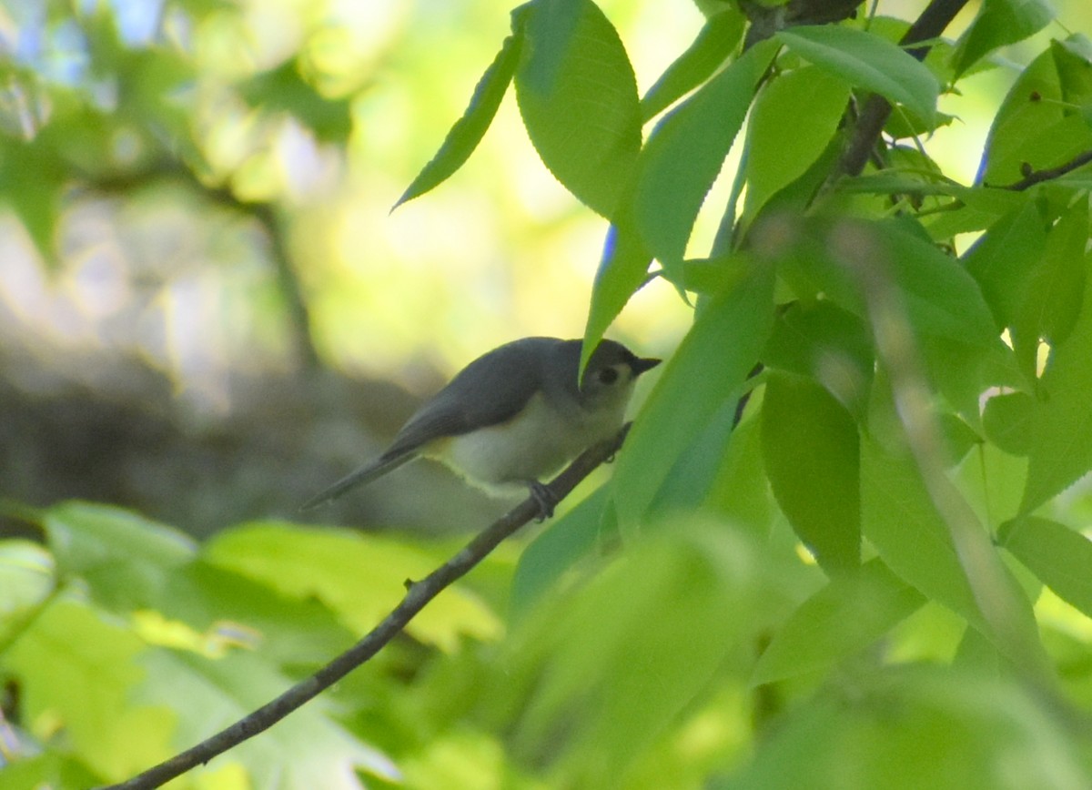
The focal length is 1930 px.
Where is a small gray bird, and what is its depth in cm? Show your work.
Position in the image: (513, 417)
Edge pixels: (300, 508), (657, 360)
Apparent span = sqrt((657 - 300)**2 + (508 - 360)**2) = 386 px
Real span ~ 14.0 cm
Distance from the camera = focal length * real span / apparent span = 1930 * 14.0 / 386 = 70.0 cm
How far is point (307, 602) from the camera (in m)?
0.501
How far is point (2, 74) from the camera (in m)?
0.736
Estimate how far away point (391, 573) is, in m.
0.493
